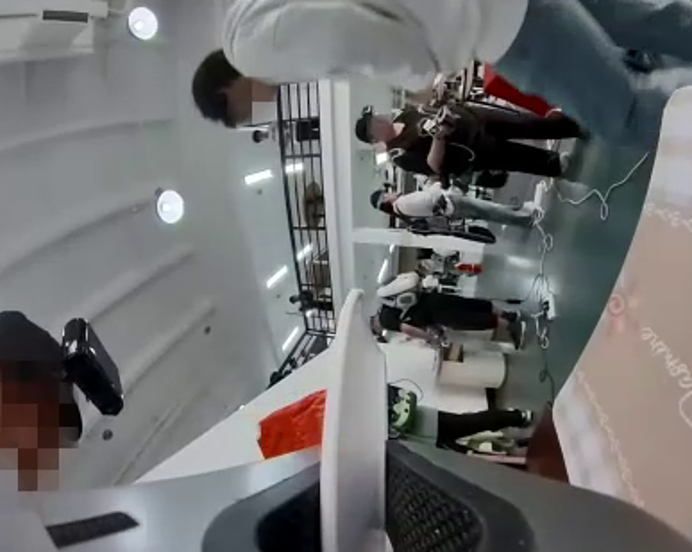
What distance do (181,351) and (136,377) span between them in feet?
3.49

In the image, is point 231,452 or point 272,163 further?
point 272,163

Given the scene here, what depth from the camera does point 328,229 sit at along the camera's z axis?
4.90m

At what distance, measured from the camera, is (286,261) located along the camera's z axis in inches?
249.76

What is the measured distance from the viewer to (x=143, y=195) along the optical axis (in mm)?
4196

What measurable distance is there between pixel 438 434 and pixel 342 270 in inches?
150.56

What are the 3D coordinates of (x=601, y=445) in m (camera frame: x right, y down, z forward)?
(0.393, 0.256, 0.257)

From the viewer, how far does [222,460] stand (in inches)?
85.61

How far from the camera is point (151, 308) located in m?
4.56

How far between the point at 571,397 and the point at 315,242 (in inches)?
208.17

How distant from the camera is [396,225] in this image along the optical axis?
4788 mm

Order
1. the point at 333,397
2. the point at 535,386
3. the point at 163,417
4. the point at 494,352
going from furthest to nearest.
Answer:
1. the point at 163,417
2. the point at 494,352
3. the point at 535,386
4. the point at 333,397

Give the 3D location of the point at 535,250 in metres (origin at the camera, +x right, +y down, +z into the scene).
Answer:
(1.676, -0.262, 2.071)

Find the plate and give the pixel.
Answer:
(351, 452)

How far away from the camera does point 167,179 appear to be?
4476 mm

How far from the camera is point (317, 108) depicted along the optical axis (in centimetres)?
416.8

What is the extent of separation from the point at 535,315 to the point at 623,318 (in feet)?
6.53

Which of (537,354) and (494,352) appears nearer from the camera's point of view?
(537,354)
